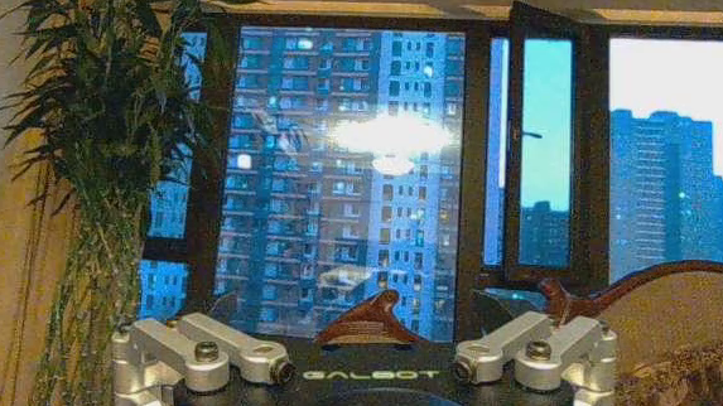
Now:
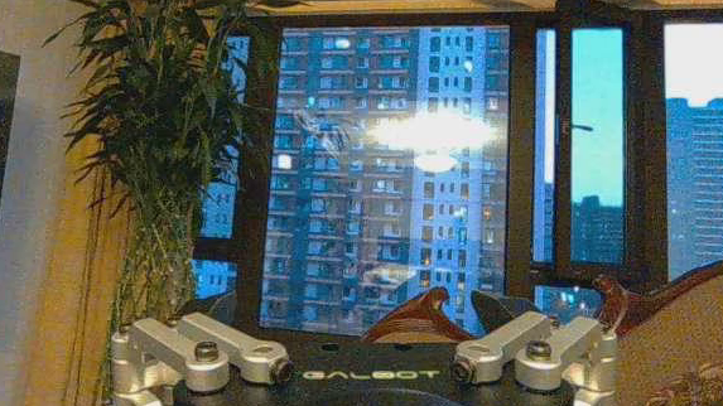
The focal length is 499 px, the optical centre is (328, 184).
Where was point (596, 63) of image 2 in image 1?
[547, 73]
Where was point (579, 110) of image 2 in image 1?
[530, 118]
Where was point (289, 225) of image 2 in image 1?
[247, 225]
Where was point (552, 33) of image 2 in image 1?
[506, 42]
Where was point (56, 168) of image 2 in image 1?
out of view
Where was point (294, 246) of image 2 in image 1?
[252, 246]
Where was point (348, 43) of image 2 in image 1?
[311, 44]
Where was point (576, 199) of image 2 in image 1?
[526, 204]
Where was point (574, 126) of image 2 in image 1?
[525, 133]
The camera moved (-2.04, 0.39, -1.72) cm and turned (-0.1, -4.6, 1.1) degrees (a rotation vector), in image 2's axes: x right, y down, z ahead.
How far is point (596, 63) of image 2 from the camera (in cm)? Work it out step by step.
In image 1: (547, 73)
Lens distortion: small
With the camera's turn undone = (547, 73) rotated by (0.1, 4.6, -1.1) degrees = (594, 63)
Disparity in x = 594 - 596 = -2 px, too small to triangulate
Estimated depth ≈ 239.5 cm
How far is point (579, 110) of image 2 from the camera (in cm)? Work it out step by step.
In image 1: (530, 118)
Lens distortion: small
With the camera's turn undone = (530, 118) rotated by (0.1, 4.6, -1.1) degrees = (577, 110)
Disparity in x = 577 - 579 = -2 px, too small to triangulate
Estimated depth ≈ 237.9 cm
